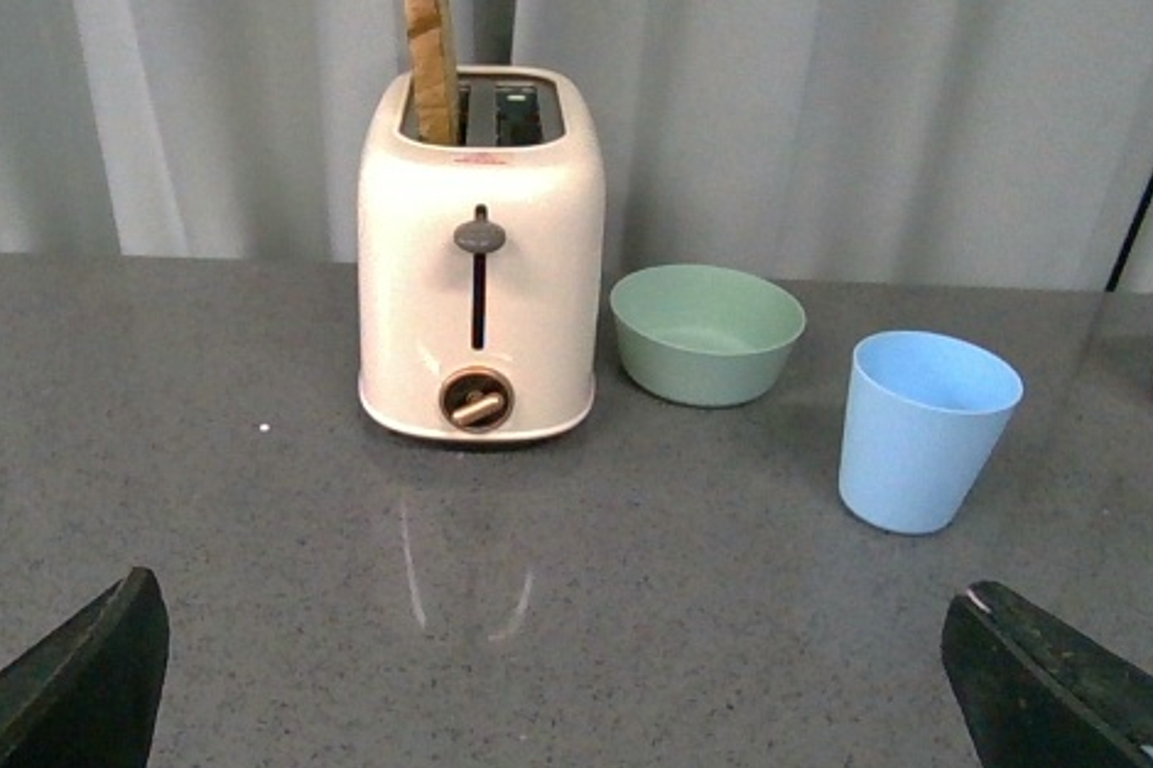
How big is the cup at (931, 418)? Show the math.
True size ≈ 10.4 cm
Edge pixels: (917, 532), (942, 335)
Size in pixels = √((942 - 917)² + (532 - 335)²) = 199 px
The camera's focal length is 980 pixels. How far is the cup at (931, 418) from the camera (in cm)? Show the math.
Distance from the camera = focal length × true size / size in pixels = 980 × 10.4 / 199 = 51.2 cm
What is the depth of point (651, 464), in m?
0.549
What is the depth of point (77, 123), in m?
0.740
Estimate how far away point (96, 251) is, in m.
0.803
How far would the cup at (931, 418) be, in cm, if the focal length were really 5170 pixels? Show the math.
Distance from the camera = focal length × true size / size in pixels = 5170 × 10.4 / 199 = 270.2 cm
